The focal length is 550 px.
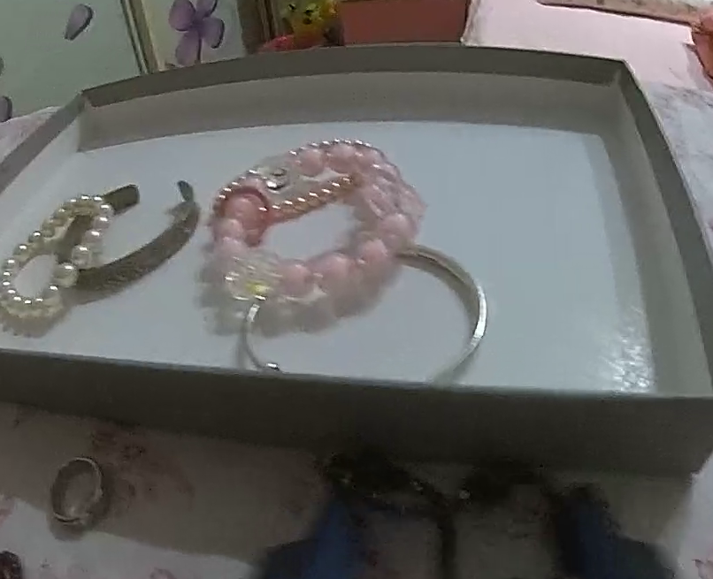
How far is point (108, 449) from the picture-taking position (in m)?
0.15

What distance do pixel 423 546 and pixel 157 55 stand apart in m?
1.70

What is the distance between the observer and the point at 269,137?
26.8cm

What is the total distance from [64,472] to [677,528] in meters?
0.17

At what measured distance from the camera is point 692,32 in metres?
1.13

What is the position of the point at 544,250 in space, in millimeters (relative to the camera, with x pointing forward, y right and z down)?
(178, 63, -14)

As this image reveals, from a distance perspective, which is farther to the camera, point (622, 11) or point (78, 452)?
point (622, 11)

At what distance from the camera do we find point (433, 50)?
0.836ft

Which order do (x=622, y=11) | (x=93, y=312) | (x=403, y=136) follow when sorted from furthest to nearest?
(x=622, y=11)
(x=403, y=136)
(x=93, y=312)

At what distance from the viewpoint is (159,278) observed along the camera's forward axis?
0.20 metres

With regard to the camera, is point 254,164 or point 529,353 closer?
point 529,353

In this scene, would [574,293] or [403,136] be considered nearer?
[574,293]

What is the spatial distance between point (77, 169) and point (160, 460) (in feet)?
0.74

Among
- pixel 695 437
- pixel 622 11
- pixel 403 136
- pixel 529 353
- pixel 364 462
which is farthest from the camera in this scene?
pixel 622 11

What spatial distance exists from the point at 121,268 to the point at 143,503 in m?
0.10

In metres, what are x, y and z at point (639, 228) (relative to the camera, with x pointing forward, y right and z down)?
(0.177, 0.100, -0.025)

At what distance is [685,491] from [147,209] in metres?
0.24

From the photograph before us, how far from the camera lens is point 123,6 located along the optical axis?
1308 mm

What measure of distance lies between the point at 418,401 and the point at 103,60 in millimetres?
1536

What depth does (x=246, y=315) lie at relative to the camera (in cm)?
17.6

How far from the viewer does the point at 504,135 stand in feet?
0.79

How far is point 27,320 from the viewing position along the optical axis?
19.8cm

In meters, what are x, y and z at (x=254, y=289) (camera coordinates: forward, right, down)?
(0.172, -0.033, -0.001)
